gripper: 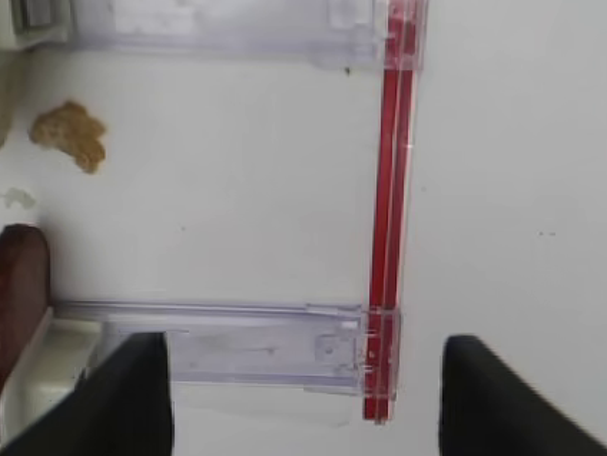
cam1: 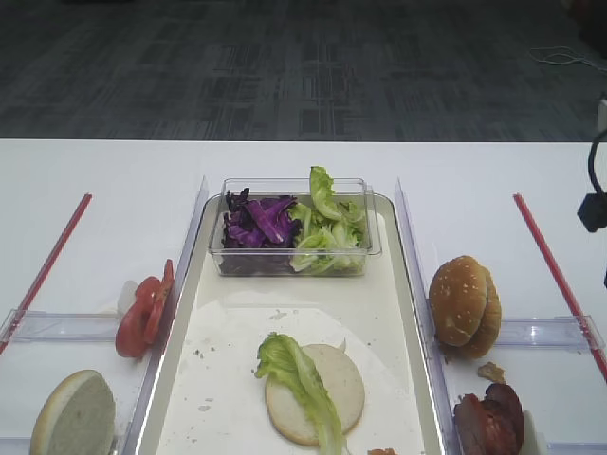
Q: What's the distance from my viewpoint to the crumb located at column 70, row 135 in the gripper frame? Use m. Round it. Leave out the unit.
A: 0.25
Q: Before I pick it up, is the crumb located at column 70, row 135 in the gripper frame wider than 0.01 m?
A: Yes
